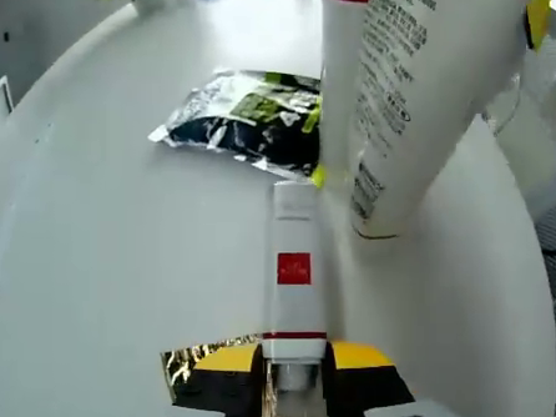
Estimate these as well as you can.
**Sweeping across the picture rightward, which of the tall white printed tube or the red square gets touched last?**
the tall white printed tube

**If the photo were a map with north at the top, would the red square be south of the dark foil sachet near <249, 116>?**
yes

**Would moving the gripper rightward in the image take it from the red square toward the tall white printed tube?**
yes

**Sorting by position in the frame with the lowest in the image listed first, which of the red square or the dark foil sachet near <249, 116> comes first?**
the red square

